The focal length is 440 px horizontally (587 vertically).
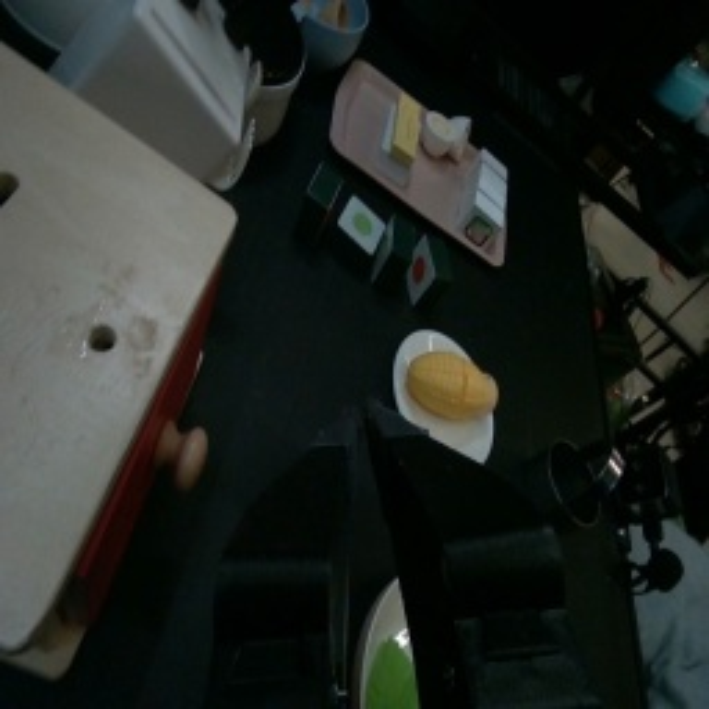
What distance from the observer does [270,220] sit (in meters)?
0.371

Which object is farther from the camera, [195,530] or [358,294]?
[358,294]

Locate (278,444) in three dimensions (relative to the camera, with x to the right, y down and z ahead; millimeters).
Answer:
(-53, 44, 297)

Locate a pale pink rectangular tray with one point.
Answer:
(422, 162)

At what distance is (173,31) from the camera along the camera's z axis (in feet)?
0.660

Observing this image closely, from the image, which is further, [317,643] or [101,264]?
[101,264]

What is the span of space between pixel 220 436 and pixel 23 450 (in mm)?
151

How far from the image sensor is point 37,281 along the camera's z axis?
15.2 cm

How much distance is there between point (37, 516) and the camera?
129 mm

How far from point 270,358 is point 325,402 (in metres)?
0.048

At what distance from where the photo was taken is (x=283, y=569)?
2.80 inches

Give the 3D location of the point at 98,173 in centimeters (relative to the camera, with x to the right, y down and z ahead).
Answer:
(-10.6, -5.7, 17.7)

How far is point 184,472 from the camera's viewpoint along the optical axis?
19.6cm

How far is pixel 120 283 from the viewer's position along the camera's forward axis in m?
0.165

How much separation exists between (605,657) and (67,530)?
392 millimetres

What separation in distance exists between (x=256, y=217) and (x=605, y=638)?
1.290ft

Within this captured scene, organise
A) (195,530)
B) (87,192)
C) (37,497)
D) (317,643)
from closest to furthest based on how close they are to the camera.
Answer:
(317,643)
(37,497)
(87,192)
(195,530)

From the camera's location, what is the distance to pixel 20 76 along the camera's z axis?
17.7 cm
